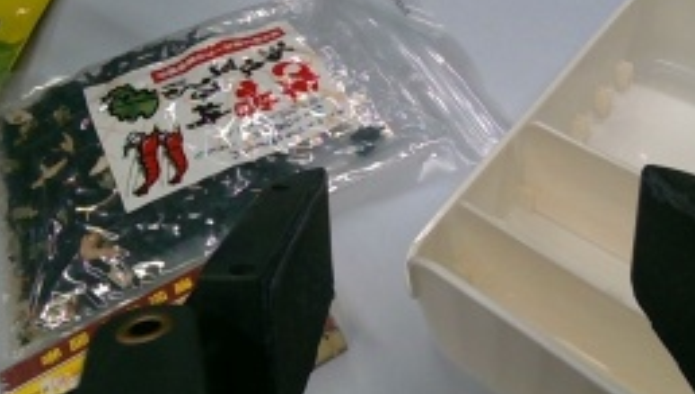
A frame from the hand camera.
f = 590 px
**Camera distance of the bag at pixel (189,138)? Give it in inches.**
12.2 in.

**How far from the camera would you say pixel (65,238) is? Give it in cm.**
29.0 cm.

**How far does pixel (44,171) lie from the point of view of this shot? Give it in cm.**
31.4 cm.

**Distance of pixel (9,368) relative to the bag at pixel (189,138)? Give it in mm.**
123 mm.

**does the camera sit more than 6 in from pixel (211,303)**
No.

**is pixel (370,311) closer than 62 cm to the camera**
Yes.

